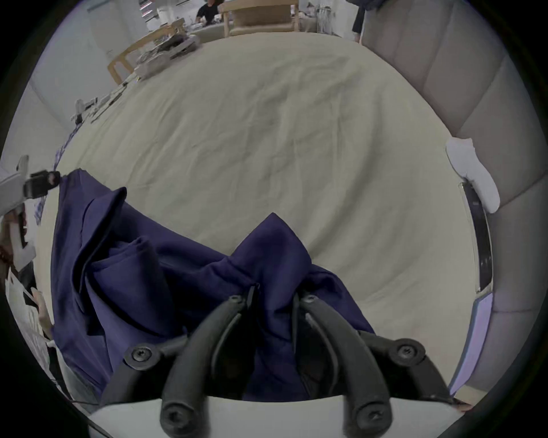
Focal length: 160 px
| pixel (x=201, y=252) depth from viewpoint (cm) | 11.0 |
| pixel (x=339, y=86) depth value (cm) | 18.5 |
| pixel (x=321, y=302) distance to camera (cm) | 7.9 |
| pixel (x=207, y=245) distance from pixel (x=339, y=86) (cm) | 28.4 |
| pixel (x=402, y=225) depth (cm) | 11.8 |
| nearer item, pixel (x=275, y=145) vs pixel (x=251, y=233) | pixel (x=251, y=233) |
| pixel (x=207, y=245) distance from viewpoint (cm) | 12.1 |
